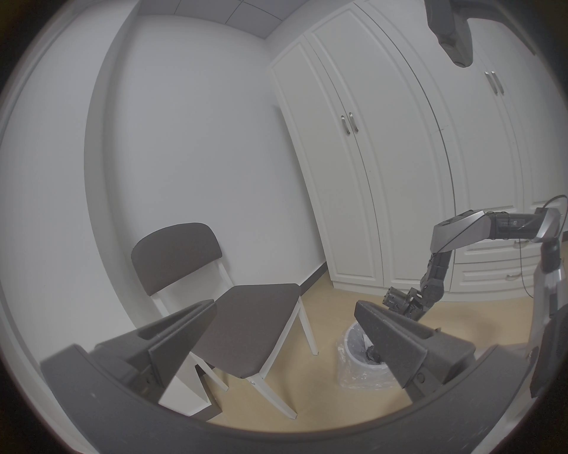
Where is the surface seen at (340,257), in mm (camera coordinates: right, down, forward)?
(382, 202, 1001)

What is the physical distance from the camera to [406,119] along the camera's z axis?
467 millimetres

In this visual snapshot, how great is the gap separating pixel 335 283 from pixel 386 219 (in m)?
0.641

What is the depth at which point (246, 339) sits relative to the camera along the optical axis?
35.9cm

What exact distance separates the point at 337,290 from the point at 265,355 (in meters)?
0.948

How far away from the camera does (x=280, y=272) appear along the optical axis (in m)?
1.066

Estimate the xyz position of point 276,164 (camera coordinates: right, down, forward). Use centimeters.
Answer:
(-6.2, -48.4, 110.1)

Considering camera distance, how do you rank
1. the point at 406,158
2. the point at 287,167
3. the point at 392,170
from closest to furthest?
1. the point at 406,158
2. the point at 392,170
3. the point at 287,167

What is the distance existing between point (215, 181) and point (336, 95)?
814 mm

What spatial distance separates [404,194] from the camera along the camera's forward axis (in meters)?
0.602

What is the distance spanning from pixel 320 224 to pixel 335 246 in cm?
18.3

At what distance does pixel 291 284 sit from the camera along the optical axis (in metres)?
0.588

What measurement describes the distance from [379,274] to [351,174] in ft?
2.021

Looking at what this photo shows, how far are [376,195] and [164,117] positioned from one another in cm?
120.8

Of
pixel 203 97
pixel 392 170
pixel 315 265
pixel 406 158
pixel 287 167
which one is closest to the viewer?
pixel 406 158

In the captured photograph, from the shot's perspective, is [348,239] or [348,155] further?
[348,239]

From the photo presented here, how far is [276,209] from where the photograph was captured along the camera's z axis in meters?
1.076

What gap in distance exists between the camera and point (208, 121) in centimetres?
75.1

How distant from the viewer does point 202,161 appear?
0.737 m

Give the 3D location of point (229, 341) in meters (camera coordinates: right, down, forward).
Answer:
(-0.155, 0.322, 0.359)

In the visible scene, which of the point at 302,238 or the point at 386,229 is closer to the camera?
the point at 386,229

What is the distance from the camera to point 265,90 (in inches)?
42.17

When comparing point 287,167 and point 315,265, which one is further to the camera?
point 315,265
